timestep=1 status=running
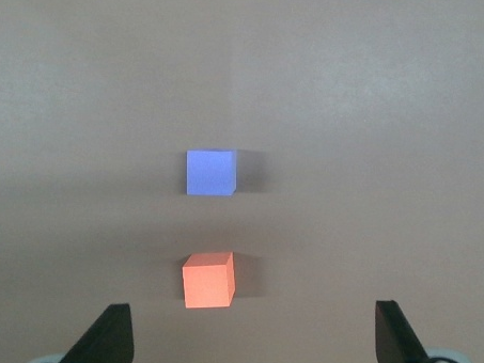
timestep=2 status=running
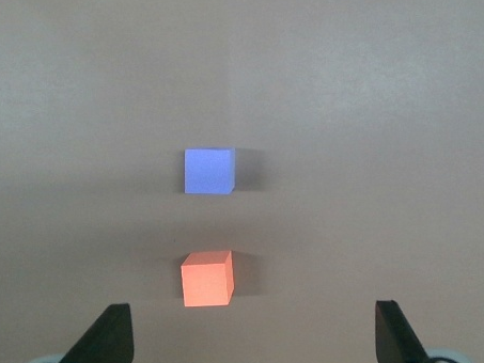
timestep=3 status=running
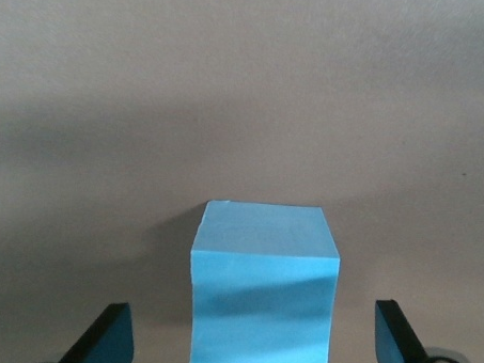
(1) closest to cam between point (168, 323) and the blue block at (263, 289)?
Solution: Of the blue block at (263, 289) and point (168, 323), the one nearer the lens is the blue block at (263, 289).
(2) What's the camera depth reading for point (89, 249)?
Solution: Along the camera's viewing axis, point (89, 249) is 9 in out.
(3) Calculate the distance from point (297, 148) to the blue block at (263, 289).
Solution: The straight-line distance between point (297, 148) and the blue block at (263, 289) is 3 in.
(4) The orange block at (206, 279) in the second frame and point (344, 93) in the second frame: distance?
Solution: As the crow flies, the orange block at (206, 279) in the second frame to point (344, 93) in the second frame is 13 in.
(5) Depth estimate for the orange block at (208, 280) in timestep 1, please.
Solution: From where the picture was taken, the orange block at (208, 280) in timestep 1 is about 23 in away.
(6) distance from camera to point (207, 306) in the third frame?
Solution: Point (207, 306) in the third frame lies at roughly 7 in from the camera.
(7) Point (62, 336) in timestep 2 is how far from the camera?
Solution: Measured from the camera, point (62, 336) in timestep 2 is 27 in away.
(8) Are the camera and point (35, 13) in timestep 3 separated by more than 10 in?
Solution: nope
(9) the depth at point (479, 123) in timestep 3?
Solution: From where the picture was taken, point (479, 123) in timestep 3 is about 8 in away.
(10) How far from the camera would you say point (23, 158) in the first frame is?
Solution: Along the camera's viewing axis, point (23, 158) in the first frame is 26 in out.
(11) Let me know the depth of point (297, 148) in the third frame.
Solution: Point (297, 148) in the third frame is at a depth of 8 in.
